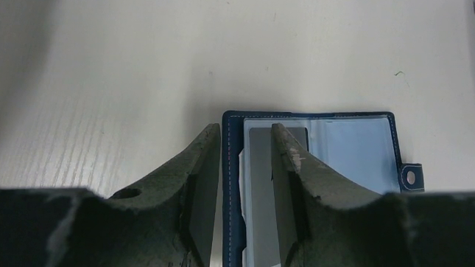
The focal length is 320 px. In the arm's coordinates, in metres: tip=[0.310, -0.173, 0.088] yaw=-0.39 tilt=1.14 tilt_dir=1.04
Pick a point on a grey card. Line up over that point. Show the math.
Grey card: at (260, 193)
Spot straight below the gripper: (214, 142)
Error right in the image ≈ 0.024 m
Error up in the image ≈ -0.032 m
Image right, in the arm's axes = (cos(yaw), sin(yaw)) = (cos(-0.39), sin(-0.39)) = (0.925, -0.380)
Image up, in the arm's axes = (-sin(yaw), cos(yaw)) = (0.380, 0.925)
Move = error right × image right + error up × image up = 0.024 × (0.925, -0.380) + (-0.032) × (0.380, 0.925) = (0.010, -0.039) m
Target = tip + move = (0.310, -0.173) + (0.010, -0.039) = (0.320, -0.212) m
Length of the move = √(0.010² + (-0.039)²) = 0.040 m
Lined up before moving (within 0.02 m)? 0.040 ≥ 0.02, so no
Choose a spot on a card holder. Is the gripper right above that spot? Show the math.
Card holder: at (352, 145)
Spot straight below the gripper: (214, 142)
Error right in the image ≈ 0.104 m
Error up in the image ≈ 0.000 m
Image right, in the arm's axes = (cos(yaw), sin(yaw)) = (cos(-0.39), sin(-0.39)) = (0.925, -0.380)
Image up, in the arm's axes = (-sin(yaw), cos(yaw)) = (0.380, 0.925)
Move = error right × image right + error up × image up = 0.104 × (0.925, -0.380) + 0.000 × (0.380, 0.925) = (0.096, -0.040) m
Target = tip + move = (0.310, -0.173) + (0.096, -0.040) = (0.406, -0.213) m
Length of the move = √(0.096² + (-0.040)²) = 0.104 m
Lined up (within 0.02 m)? 0.104 ≥ 0.02, so no
